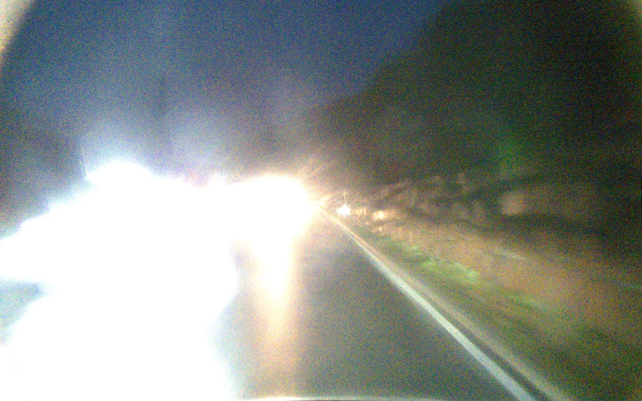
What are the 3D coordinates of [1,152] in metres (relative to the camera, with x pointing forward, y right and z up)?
(55.52, -33.39, 4.35)

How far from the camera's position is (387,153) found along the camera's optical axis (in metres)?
52.4

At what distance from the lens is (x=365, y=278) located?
10.7 metres

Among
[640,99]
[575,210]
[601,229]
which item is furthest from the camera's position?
[640,99]

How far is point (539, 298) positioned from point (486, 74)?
725 inches

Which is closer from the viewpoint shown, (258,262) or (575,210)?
(575,210)

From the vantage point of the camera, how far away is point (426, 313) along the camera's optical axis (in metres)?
7.53

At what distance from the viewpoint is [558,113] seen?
18250 millimetres

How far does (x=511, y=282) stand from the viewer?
7953 mm

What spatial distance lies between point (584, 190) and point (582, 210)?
0.26m

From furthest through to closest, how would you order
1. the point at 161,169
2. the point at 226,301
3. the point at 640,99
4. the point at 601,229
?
the point at 161,169, the point at 640,99, the point at 226,301, the point at 601,229

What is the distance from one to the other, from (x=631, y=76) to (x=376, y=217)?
508 inches

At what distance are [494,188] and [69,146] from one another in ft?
230

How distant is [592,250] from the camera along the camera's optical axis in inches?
237

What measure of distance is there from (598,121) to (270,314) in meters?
11.8

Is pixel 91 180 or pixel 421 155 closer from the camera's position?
pixel 421 155

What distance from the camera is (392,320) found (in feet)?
22.8

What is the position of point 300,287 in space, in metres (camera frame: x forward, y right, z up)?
(9.48, -0.45, -1.51)

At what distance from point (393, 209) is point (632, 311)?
14916mm

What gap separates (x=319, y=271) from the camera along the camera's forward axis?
1164cm

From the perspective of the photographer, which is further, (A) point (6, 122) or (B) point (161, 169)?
(A) point (6, 122)

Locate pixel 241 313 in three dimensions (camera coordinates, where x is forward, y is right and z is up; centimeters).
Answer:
(727, -113, -149)

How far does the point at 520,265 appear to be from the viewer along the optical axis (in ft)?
26.2
